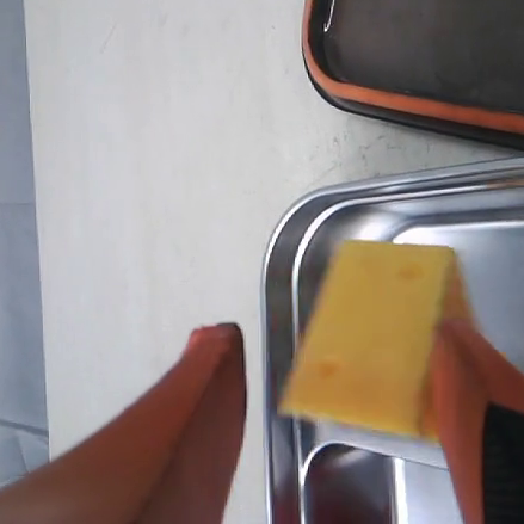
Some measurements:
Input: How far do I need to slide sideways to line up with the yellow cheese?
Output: right by 0.8 cm
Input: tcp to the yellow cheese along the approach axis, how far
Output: 1.2 cm
